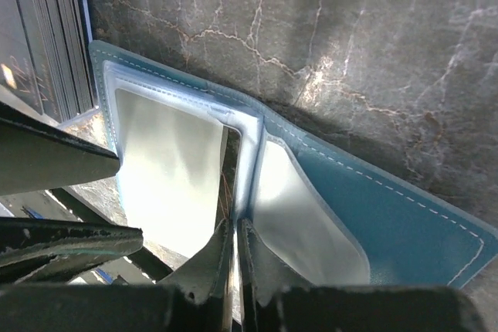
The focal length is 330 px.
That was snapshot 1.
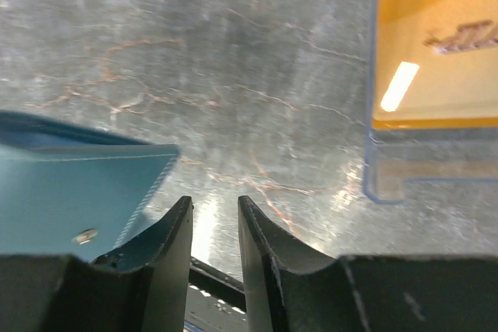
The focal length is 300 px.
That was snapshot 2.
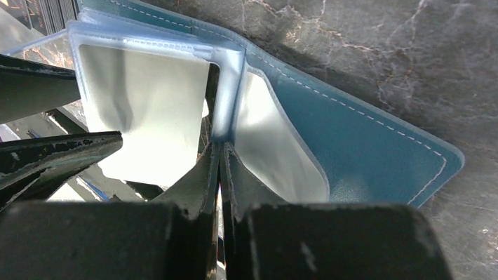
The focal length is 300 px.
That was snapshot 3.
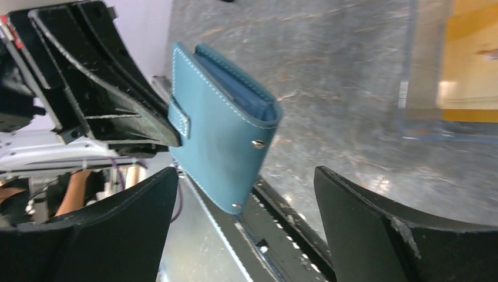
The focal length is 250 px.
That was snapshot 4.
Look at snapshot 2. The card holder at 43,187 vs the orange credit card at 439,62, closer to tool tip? the card holder
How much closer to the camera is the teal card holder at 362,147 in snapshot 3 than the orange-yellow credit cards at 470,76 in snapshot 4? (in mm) 55 millimeters
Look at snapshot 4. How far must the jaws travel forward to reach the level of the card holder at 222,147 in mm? 18 millimeters
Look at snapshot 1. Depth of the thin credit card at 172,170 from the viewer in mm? 154 millimeters
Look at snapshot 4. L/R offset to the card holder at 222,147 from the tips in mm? 15 millimeters left
